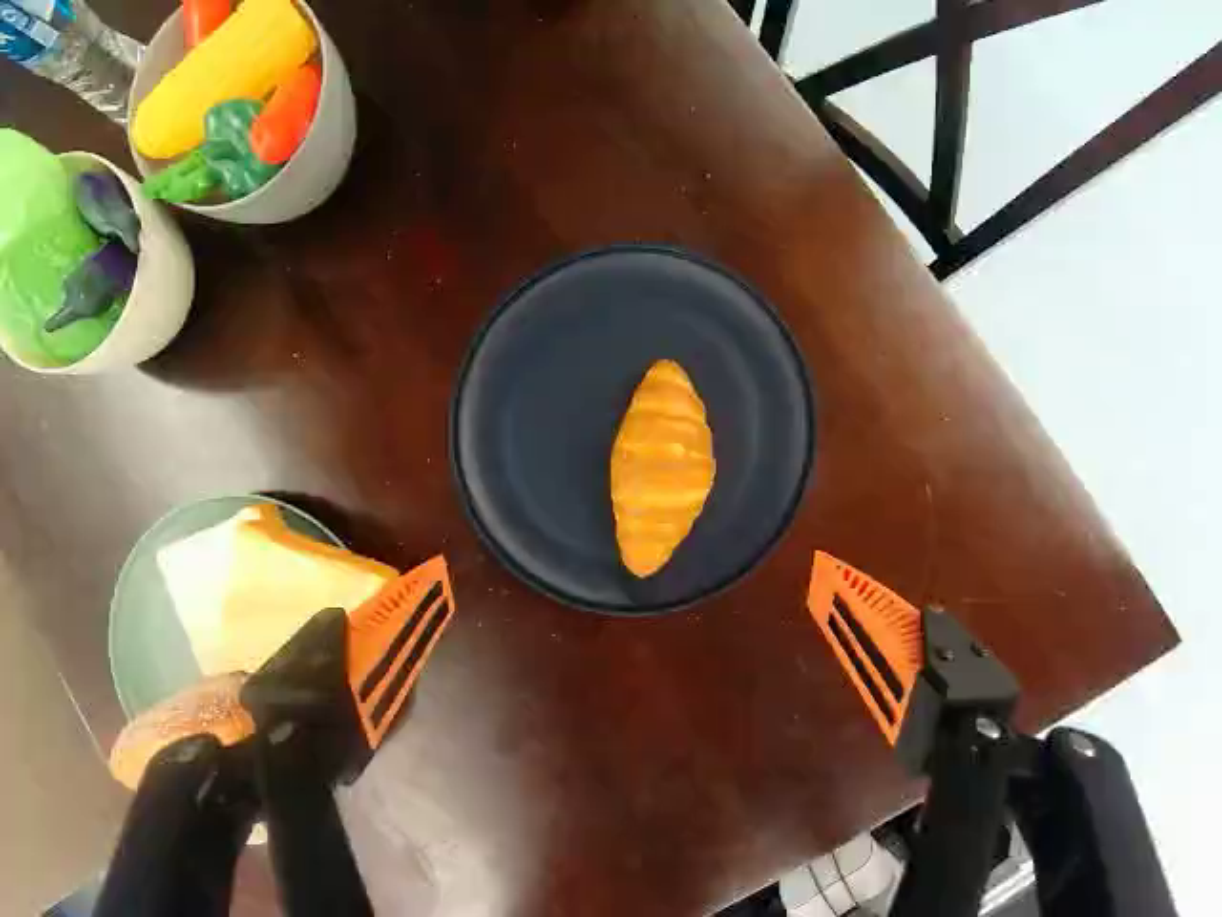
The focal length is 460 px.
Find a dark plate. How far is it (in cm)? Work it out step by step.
Position in the image: (526, 402)
Edge pixels: (632, 245), (632, 614)
Span in the image = 614 - 245 = 369 px
True span ≈ 25.9 cm
Depth = focal length × true span / span in the image = 460 × 25.9 / 369 = 32.3 cm
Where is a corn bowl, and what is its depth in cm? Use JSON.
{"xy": [327, 161], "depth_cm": 32.0}
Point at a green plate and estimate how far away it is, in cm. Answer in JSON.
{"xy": [140, 640], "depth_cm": 37.2}
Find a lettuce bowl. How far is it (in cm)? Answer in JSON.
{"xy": [163, 308], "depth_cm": 33.7}
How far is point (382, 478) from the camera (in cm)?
36.1
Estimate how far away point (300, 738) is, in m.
0.10
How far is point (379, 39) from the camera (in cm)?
35.8
